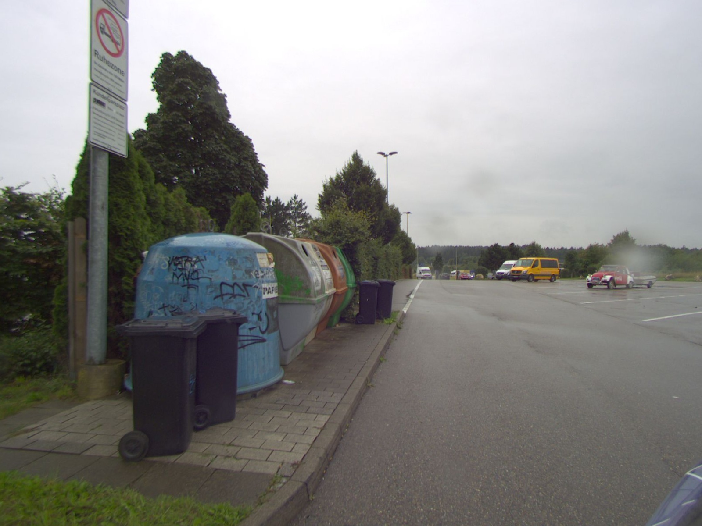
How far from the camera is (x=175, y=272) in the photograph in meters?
4.16

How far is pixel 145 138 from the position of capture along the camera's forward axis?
507cm

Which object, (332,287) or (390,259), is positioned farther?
(390,259)

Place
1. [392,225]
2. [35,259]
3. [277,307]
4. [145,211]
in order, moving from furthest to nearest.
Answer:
[392,225]
[35,259]
[145,211]
[277,307]

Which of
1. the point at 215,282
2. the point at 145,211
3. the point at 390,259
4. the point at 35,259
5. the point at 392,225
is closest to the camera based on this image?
the point at 215,282

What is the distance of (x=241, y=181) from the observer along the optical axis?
472 inches

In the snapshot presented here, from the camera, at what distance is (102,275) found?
17.4ft

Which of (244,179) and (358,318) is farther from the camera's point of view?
(244,179)

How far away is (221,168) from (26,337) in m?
6.40

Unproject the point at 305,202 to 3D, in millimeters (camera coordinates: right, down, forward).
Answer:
(-6812, -8661, 64808)

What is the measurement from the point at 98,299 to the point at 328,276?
3.24 m

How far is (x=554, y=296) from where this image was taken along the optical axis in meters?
18.8

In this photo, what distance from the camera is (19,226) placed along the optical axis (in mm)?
6418

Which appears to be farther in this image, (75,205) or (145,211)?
(145,211)

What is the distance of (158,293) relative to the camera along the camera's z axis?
4162mm

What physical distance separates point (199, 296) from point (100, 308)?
6.03ft

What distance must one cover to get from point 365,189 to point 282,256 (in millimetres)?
15071

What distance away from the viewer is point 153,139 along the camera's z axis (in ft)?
17.6

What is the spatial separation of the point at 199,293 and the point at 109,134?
2.02 metres

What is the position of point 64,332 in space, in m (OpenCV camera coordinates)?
(-3.31, 0.78, 5.03)

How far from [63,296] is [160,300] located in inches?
63.7

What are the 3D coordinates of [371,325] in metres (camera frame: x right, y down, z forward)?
(0.44, 1.28, 9.34)

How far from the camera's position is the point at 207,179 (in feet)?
37.6
